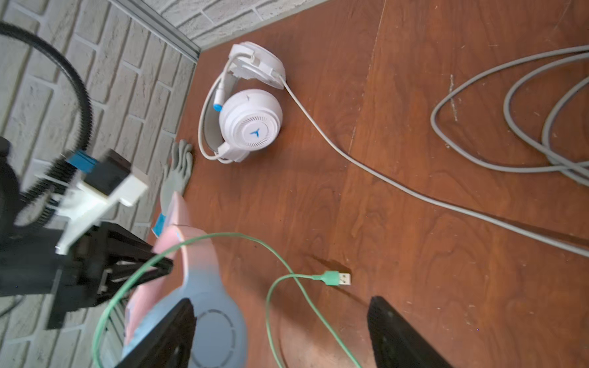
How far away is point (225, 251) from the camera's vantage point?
39.4cm

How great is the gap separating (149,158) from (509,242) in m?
0.753

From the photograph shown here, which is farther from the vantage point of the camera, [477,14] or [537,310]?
[477,14]

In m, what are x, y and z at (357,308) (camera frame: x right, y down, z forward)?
(0.069, 0.131, 0.256)

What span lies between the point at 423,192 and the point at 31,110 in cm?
73.2

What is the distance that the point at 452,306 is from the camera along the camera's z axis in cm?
21.4

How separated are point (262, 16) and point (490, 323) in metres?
0.597

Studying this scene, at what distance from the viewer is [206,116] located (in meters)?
0.447

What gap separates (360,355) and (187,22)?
2.490ft

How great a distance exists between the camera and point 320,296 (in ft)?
0.927

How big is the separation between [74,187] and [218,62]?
458 mm

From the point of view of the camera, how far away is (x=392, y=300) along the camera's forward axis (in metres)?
0.240

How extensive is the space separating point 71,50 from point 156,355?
0.702 metres

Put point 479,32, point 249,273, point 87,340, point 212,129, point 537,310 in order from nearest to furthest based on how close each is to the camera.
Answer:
point 537,310
point 479,32
point 249,273
point 212,129
point 87,340

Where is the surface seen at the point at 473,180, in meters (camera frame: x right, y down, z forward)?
(0.169, -0.003, 0.224)

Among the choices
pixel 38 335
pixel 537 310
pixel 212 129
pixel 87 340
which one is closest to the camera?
pixel 537 310

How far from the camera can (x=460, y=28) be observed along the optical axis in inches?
10.18

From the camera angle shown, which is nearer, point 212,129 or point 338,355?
point 338,355

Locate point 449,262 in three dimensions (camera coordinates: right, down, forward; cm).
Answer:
(14.5, 6.9, 22.1)

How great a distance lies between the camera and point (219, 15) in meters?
0.525

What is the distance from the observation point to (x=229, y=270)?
37.9 centimetres

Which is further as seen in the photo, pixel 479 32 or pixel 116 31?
pixel 116 31

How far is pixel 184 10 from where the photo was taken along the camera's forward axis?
0.538m
